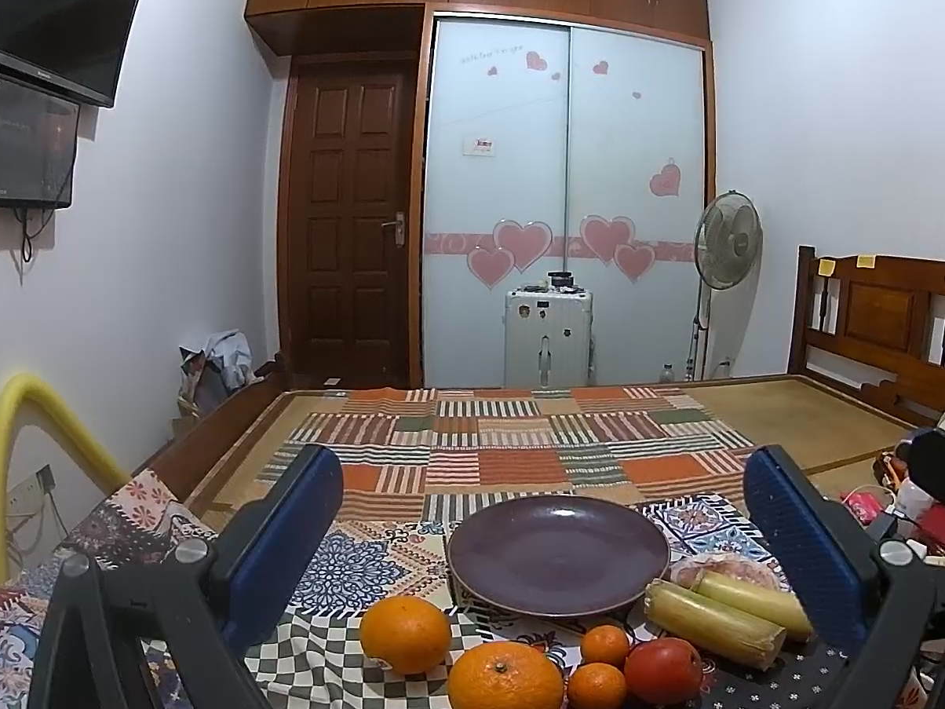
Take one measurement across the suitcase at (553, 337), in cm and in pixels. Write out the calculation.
Real span ≈ 35.8 cm
Endpoints: (504, 337), (590, 338)
Apparent span = sqrt((590 - 504)^2 + (338 - 337)^2) = 86 px
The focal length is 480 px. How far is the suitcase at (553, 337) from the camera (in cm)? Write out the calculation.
Depth = focal length * real span / apparent span = 480 * 35.8 / 86 = 199.8 cm
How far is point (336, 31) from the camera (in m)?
2.219
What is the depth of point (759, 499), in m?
0.102
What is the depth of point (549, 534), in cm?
43.9
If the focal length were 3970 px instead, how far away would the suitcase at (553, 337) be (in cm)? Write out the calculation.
Depth = focal length * real span / apparent span = 3970 * 35.8 / 86 = 1652.6 cm
